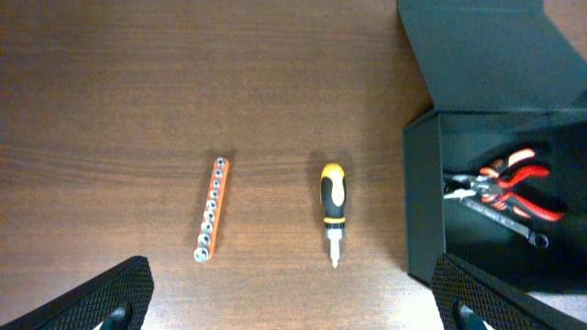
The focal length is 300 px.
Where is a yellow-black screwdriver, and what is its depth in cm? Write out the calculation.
Position in the image: (333, 184)
Edges: (333, 163), (333, 267)
Size in pixels = 267 − 163 = 104 px
Real size ≈ 12.3 cm
Depth = focal length × real size ÷ size in pixels = 300 × 12.3 ÷ 104 = 35.5 cm
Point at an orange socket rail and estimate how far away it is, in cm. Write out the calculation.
Position in the image: (216, 188)
Edges: (202, 261), (225, 157)
Size in pixels = √((225 − 202)² + (261 − 157)²) = 107 px
Real size ≈ 12.1 cm
Depth = focal length × real size ÷ size in pixels = 300 × 12.1 ÷ 107 = 33.9 cm
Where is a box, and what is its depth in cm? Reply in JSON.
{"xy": [504, 69], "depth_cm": 33.5}
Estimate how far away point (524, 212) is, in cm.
34.9
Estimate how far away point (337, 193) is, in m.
0.337
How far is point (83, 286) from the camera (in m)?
0.072
